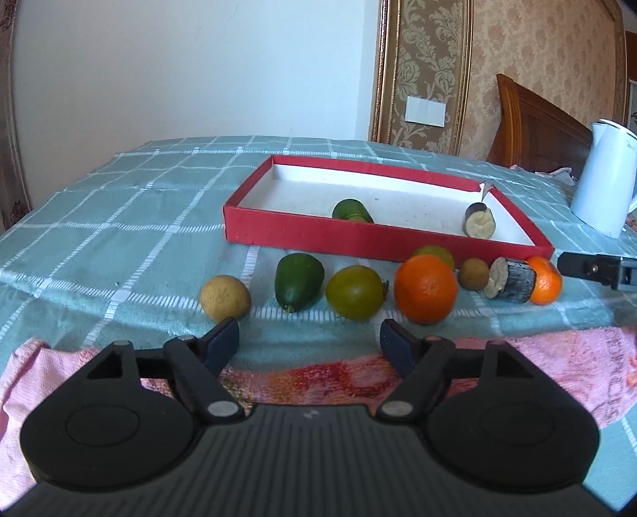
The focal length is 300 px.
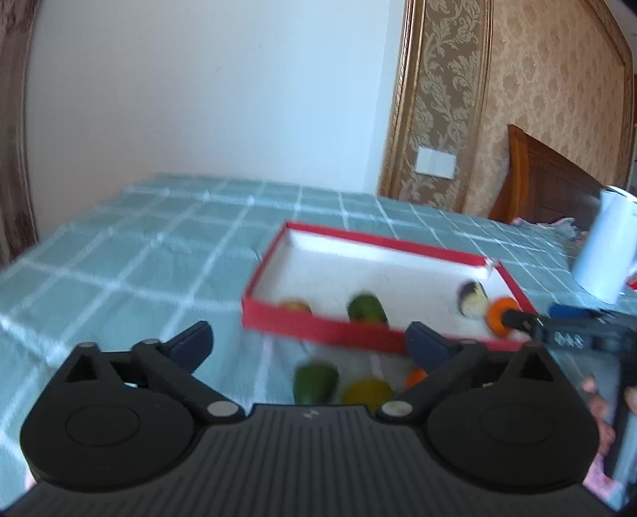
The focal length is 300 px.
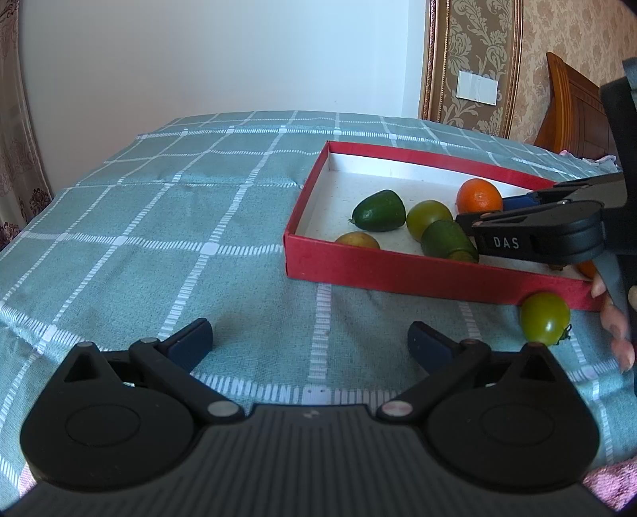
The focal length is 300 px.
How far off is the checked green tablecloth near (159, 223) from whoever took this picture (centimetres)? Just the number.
24
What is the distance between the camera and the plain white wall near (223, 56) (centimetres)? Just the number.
66
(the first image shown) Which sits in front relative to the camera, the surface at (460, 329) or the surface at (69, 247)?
surface at (460, 329)
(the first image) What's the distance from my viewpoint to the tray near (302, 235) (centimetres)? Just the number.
24
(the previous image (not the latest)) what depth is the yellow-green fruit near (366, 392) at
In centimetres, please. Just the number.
17
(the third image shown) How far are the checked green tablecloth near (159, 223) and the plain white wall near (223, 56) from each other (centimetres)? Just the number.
66
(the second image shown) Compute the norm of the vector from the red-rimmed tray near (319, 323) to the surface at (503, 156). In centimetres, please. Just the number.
130
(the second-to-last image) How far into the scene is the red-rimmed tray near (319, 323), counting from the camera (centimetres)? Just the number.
23
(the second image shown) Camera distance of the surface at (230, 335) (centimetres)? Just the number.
24
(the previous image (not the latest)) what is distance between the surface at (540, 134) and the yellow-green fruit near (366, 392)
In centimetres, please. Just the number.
161
